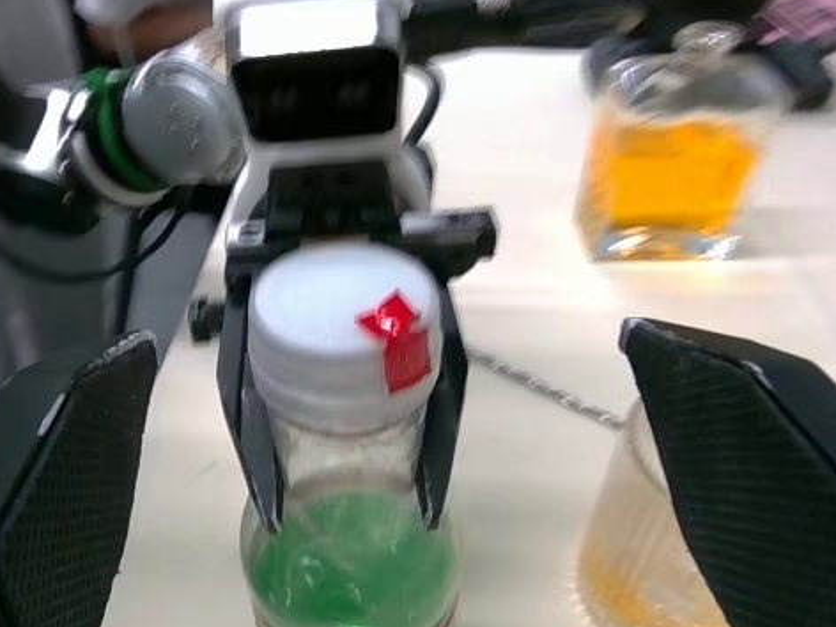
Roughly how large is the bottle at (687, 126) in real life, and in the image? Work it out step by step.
Actual span: about 14.5 cm
Edge pixels: (661, 258), (709, 22)
Apparent span = sqrt((709 - 661)^2 + (258 - 22)^2) = 241 px
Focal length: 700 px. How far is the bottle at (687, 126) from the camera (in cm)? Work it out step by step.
Distance = focal length * actual span / apparent span = 700 * 14.5 / 241 = 42.1 cm
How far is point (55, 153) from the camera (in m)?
0.35
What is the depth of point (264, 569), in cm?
17.5
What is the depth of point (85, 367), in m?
0.08
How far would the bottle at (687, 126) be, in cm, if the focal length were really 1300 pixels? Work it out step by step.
Distance = focal length * actual span / apparent span = 1300 * 14.5 / 241 = 78.2 cm
